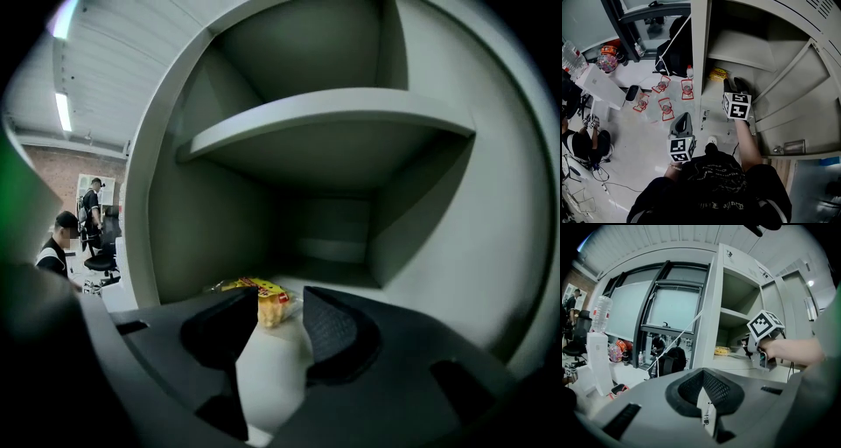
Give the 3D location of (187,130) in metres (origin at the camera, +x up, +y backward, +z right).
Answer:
(0.121, -0.133, -0.123)

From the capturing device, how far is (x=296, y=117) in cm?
7.2

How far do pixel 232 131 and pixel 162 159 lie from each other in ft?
0.337

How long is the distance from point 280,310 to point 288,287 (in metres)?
0.101

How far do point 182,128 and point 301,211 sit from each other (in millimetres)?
372

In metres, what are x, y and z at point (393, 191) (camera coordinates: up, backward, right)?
(0.054, -0.187, 0.201)

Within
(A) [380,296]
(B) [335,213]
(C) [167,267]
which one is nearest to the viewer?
(C) [167,267]

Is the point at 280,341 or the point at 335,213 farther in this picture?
the point at 335,213

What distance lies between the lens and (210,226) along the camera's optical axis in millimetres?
201

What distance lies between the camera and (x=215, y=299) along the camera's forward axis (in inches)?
2.60

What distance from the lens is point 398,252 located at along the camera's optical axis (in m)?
0.162

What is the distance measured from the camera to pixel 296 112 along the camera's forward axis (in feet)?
0.228

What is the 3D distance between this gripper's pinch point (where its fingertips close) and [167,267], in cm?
14.2

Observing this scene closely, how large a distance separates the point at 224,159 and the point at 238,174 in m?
0.079

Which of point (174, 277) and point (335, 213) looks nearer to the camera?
point (174, 277)

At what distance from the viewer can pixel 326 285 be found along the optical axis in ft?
0.778

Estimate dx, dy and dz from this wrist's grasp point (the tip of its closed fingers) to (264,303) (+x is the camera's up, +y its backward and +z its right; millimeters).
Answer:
(-41, -31, -11)

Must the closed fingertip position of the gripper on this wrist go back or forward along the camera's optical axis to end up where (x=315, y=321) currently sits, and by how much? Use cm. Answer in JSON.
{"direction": "back", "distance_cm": 2.0}

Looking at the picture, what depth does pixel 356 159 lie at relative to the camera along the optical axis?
0.441 feet

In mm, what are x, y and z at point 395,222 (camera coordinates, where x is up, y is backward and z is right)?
(-1, -180, 195)

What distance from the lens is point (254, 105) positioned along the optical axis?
0.245m

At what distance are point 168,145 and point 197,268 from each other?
0.577 feet

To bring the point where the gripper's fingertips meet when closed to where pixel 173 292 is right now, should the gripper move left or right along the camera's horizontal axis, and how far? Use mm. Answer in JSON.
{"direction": "left", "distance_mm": 141}

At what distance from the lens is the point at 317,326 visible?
0.083m

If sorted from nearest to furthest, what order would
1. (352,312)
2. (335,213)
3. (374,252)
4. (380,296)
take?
1. (352,312)
2. (380,296)
3. (374,252)
4. (335,213)

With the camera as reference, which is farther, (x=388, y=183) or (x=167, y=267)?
(x=388, y=183)
